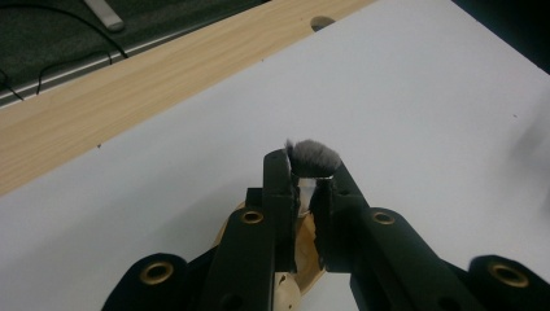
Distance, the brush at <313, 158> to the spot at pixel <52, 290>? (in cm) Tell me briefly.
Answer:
About 22.6 cm apart.
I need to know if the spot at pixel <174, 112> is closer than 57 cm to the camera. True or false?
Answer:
True
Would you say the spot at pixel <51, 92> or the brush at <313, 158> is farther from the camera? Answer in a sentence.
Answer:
The spot at pixel <51, 92> is further away.
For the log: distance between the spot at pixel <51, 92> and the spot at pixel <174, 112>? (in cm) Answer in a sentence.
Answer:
I get 13.1 cm.
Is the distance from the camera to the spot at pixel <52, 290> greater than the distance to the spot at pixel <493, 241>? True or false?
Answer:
False
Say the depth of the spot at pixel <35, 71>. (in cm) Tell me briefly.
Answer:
Around 98.4 cm.
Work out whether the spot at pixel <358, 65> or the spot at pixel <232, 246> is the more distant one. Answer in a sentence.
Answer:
It would be the spot at pixel <358, 65>.
